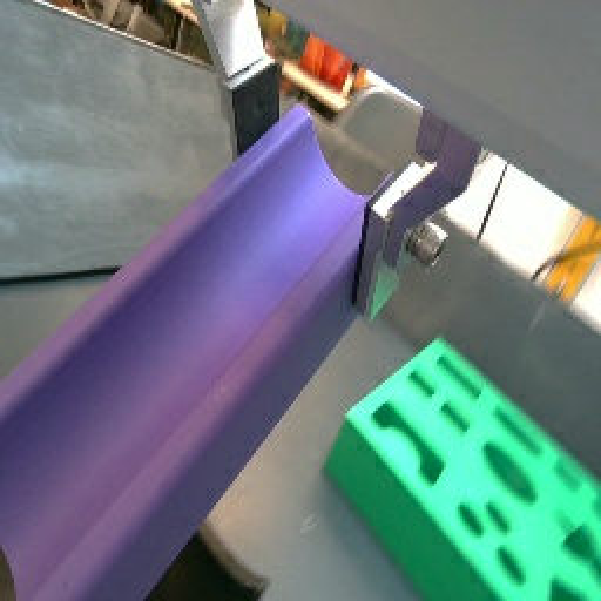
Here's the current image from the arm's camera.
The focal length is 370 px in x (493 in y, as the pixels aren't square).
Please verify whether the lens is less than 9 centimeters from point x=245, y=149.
No.

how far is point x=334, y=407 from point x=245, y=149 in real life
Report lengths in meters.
0.238 meters.

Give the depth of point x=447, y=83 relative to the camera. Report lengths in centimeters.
9.2 centimeters.

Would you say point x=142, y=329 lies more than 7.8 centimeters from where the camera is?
Yes.

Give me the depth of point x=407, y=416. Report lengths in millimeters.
328 millimeters.

